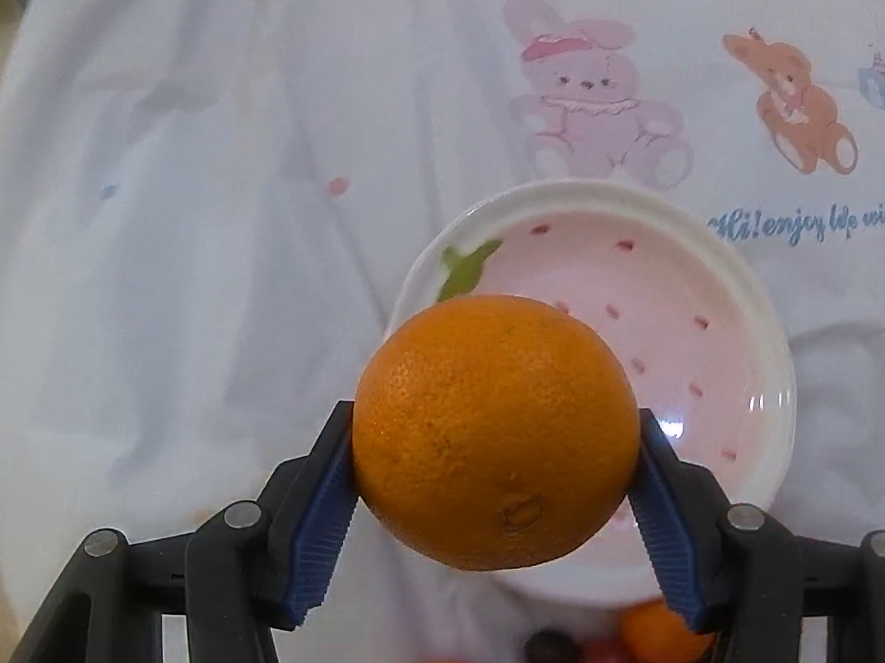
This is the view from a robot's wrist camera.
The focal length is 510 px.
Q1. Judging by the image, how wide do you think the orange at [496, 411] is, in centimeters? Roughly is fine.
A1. Somewhere near 6 cm.

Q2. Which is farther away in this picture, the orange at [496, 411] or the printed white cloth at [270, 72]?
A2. The printed white cloth is more distant.

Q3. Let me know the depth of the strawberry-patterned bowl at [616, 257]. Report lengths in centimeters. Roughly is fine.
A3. Estimated at 26 cm.

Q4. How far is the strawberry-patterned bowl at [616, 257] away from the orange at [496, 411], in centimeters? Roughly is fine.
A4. Approximately 19 cm.

